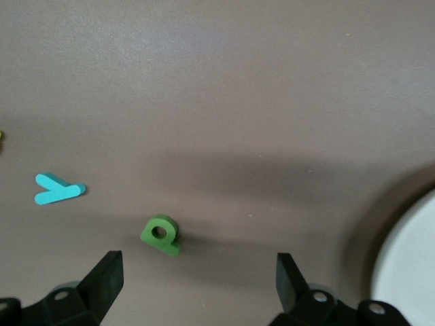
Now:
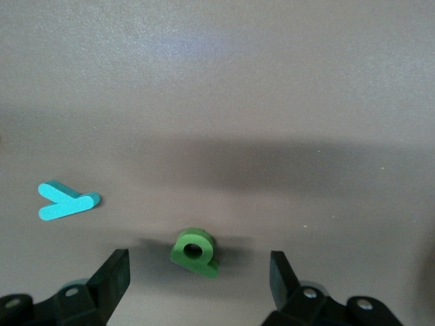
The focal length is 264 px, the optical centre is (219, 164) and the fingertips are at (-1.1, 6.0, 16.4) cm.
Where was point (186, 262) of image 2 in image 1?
[153, 241]
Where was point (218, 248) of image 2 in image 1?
[180, 231]
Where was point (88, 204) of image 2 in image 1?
[75, 192]
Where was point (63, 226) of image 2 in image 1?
[53, 210]
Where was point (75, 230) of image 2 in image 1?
[63, 213]
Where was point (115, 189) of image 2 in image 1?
[98, 181]
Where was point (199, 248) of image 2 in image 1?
[164, 231]
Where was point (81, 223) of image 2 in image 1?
[69, 207]
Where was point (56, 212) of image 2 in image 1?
[48, 198]
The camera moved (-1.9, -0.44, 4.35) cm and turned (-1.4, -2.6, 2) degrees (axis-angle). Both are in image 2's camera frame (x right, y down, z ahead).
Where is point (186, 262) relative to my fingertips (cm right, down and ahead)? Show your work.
In image 1: (153, 241)
Lens distortion: small
With the camera's turn undone = (153, 241) rotated by (1.4, 2.6, -2) degrees = (169, 235)
Parallax in y = 235 - 262 = -27 px
Pixels from centre = 235 - 164 = 71 px
Depth = (focal length * move down - pixels from centre * move ahead) / parallax = (264 * (-0.44) - 71 * 4.35) / (-27) = (-116.16 - 308.85) / (-27) = -425.01 / (-27) = 15.7 cm
Right of the camera = (x - centre x) * depth / focal length = (186 - 219) * 15.7 / 264 = -2.0 cm
Down from the camera = (y - centre y) * depth / focal length = (262 - 164) * 15.7 / 264 = 5.8 cm
Offset = (right, down, depth) - fingertips = (-2.0, 5.8, 15.7) - (-1.1, 6.0, 16.4) = (-0.9, -0.2, -0.7) cm
If I closed now, would that point be between the fingertips? yes
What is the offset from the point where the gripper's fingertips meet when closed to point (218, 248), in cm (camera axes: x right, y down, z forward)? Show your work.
In image 1: (180, 231)
Lens distortion: small
With the camera's turn undone = (180, 231) rotated by (1.4, 2.6, -2) degrees = (195, 225)
Parallax in x = 195 - 218 = -23 px
Pixels from centre = 195 - 219 = -24 px
Depth = (focal length * move right - pixels from centre * move ahead) / parallax = (264 * (-1.9) - (-24) * 4.35) / (-23) = (-501.6 - (-104.4)) / (-23) = -397.2 / (-23) = 17.3 cm
Right of the camera = (x - centre x) * depth / focal length = (218 - 219) * 17.3 / 264 = -0.1 cm
Down from the camera = (y - centre y) * depth / focal length = (248 - 164) * 17.3 / 264 = 5.5 cm
Offset = (right, down, depth) - fingertips = (-0.1, 5.5, 17.3) - (-1.1, 6.0, 16.4) = (1.0, -0.5, 0.9) cm
If I closed now, would that point be between the fingertips? maybe
